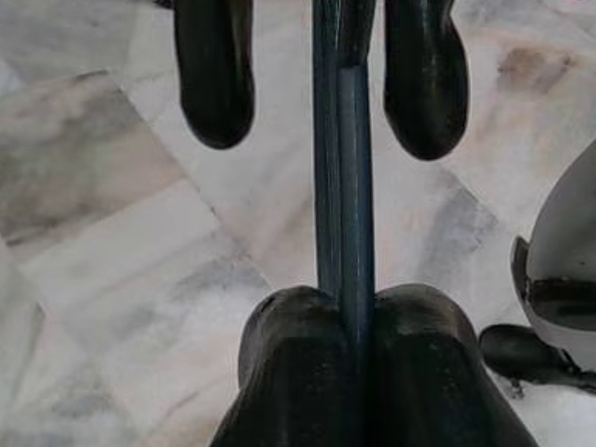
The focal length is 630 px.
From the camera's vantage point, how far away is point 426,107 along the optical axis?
112mm

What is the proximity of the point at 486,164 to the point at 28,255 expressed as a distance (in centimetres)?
74.4

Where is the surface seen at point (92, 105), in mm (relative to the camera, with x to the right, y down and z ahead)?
(-363, -207, 1145)

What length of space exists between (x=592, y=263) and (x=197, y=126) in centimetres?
35.5

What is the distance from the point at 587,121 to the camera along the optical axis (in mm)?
965

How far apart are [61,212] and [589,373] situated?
2.736 ft

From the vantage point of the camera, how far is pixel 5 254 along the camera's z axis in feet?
3.445

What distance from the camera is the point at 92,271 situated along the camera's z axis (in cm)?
100.4

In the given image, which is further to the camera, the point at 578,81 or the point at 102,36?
the point at 102,36

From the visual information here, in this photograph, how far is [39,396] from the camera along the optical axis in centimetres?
93.6

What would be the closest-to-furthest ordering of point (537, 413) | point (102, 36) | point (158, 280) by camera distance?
1. point (537, 413)
2. point (158, 280)
3. point (102, 36)

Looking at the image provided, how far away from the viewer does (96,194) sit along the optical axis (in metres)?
1.065

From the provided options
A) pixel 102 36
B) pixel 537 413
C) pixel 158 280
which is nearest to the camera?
pixel 537 413

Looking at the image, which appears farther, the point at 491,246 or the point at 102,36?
the point at 102,36

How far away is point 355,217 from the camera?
94mm

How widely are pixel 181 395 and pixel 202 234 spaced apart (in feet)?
0.824

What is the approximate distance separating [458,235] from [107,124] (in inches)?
24.74

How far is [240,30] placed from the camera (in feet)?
0.393

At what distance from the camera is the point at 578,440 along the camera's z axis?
2.569ft

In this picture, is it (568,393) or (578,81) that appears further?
(578,81)

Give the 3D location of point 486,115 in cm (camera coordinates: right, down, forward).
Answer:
(29.6, -16.8, 100.1)

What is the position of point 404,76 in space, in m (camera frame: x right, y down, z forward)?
(0.018, -0.025, 0.111)

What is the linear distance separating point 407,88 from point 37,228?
1050mm
